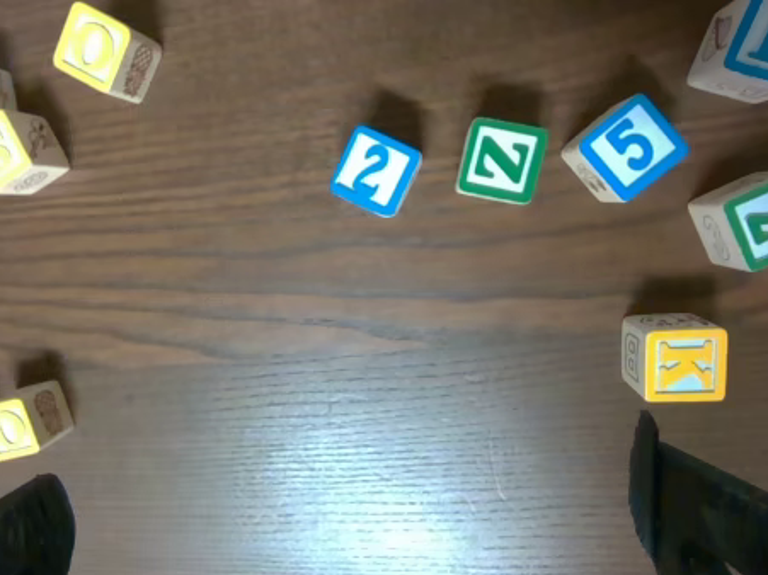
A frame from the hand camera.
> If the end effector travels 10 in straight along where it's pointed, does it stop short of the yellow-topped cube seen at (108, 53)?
No
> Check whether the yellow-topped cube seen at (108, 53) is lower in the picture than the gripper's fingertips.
No
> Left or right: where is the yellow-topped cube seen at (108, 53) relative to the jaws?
Left
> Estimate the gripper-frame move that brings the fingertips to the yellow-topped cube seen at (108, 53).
3.9 in to the left; 2.8 in up; 7.4 in forward
